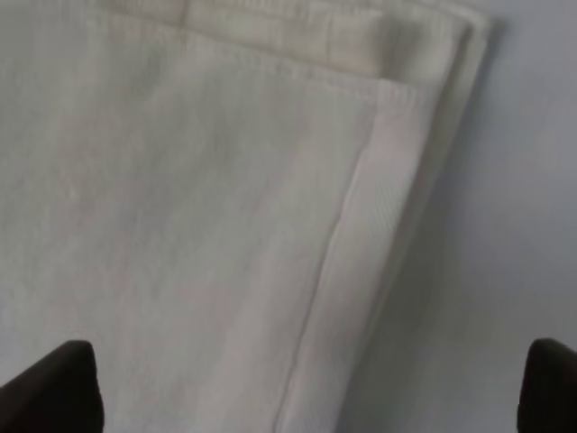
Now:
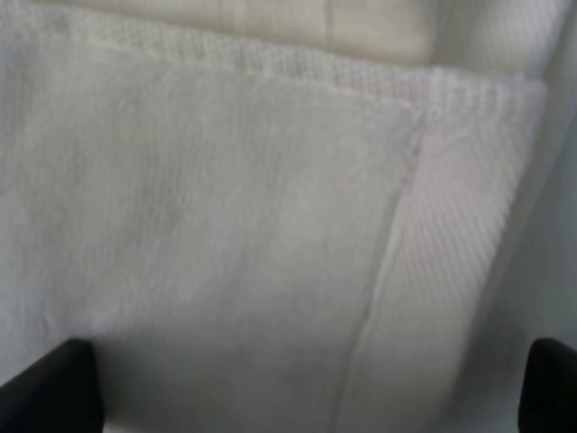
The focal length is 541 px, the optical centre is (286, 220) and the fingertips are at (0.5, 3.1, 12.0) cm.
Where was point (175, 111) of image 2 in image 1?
[240, 92]
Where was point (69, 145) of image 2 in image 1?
[177, 107]
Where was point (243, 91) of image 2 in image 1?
[279, 84]
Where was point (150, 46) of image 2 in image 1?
[232, 55]
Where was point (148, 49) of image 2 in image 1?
[231, 57]
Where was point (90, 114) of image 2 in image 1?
[193, 90]
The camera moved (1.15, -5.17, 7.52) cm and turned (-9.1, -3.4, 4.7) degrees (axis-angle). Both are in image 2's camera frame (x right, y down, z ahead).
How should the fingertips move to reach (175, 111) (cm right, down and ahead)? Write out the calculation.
In image 1: (240, 92)
Lens distortion: small
Without the rotation = (240, 92) rotated by (9.1, 3.4, -4.7) degrees = (256, 1)
Disparity in y = 1 − 111 = -110 px
Pixels from centre = 1 − 220 = -219 px
Depth = (focal length × move down − pixels from centre × move ahead) ÷ disparity = (541 × (-5.17) − (-219) × 7.52) ÷ (-110) = (-2796.97 − (-1646.88)) ÷ (-110) = -1150.09 ÷ (-110) = 10.5 cm
Right of the camera = (x − centre x) × depth ÷ focal length = (175 − 286) × 10.5 ÷ 541 = -2.2 cm
Down from the camera = (y − centre y) × depth ÷ focal length = (111 − 220) × 10.5 ÷ 541 = -2.1 cm
From the fingertips = (right, down, depth) − fingertips = (-2.2, -2.1, 10.5) − (0.5, 3.1, 12.0) = (-2.7, -5.2, -1.5) cm
If I closed now, would that point be between the fingertips? no
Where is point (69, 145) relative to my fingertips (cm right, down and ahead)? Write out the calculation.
In image 1: (177, 107)
Lens distortion: small
Without the rotation = (177, 107) rotated by (9.1, 3.4, -4.7) degrees = (193, 24)
Disparity in x = 193 − 69 = 124 px
Pixels from centre = 193 − 286 = -93 px
Depth = (focal length × move right − pixels from centre × move ahead) ÷ disparity = (541 × 1.15 − (-93) × 7.52) ÷ 124 = (622.15 − (-699.36)) ÷ 124 = 1321.51 ÷ 124 = 10.7 cm
Right of the camera = (x − centre x) × depth ÷ focal length = (69 − 286) × 10.7 ÷ 541 = -4.3 cm
Down from the camera = (y − centre y) × depth ÷ focal length = (145 − 220) × 10.7 ÷ 541 = -1.5 cm
From the fingertips = (right, down, depth) − fingertips = (-4.3, -1.5, 10.7) − (0.5, 3.1, 12.0) = (-4.8, -4.6, -1.3) cm
If I closed now, would that point be between the fingertips? no
